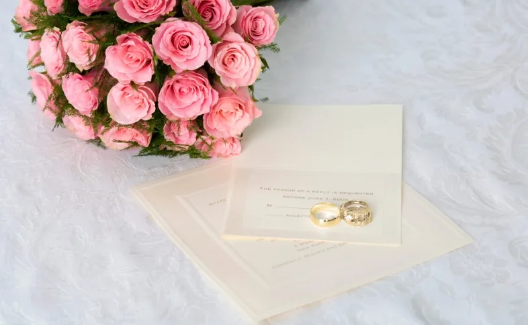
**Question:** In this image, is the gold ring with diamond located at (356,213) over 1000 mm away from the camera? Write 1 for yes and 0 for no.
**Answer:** 0

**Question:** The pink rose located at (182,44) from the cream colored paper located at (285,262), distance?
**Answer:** around 162 mm

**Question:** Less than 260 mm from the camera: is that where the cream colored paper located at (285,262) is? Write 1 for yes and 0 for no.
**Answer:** 0

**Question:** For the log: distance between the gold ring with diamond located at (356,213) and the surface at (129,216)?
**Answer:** around 160 mm

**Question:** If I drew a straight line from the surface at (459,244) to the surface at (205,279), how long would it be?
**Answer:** around 173 mm

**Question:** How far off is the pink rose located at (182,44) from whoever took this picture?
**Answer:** around 667 mm

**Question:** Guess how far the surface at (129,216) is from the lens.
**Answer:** around 699 mm

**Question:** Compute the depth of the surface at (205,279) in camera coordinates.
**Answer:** around 651 mm

